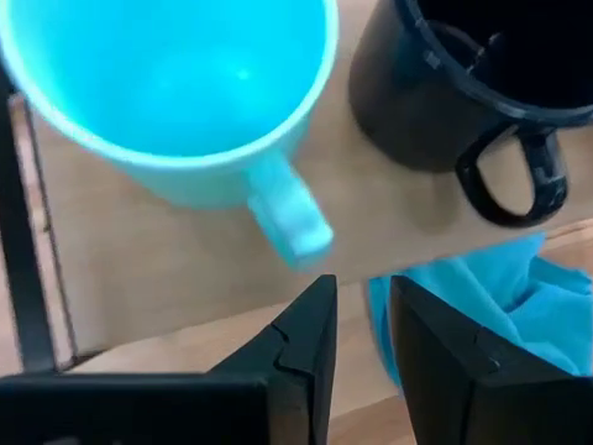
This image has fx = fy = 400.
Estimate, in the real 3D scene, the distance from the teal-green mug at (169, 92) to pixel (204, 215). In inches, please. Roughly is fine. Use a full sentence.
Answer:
The vector from the teal-green mug at (169, 92) to pixel (204, 215) has a length of 2 inches.
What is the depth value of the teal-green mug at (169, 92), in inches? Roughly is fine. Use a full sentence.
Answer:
From the lens, the teal-green mug at (169, 92) is about 8 inches away.
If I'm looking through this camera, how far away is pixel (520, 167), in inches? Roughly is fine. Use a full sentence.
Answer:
From where the picture was taken, pixel (520, 167) is about 8 inches away.
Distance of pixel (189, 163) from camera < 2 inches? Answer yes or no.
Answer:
No
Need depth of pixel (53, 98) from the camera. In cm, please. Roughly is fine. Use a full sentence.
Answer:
The depth of pixel (53, 98) is 11 centimeters.
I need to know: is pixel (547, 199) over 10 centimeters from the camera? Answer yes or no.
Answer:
Yes
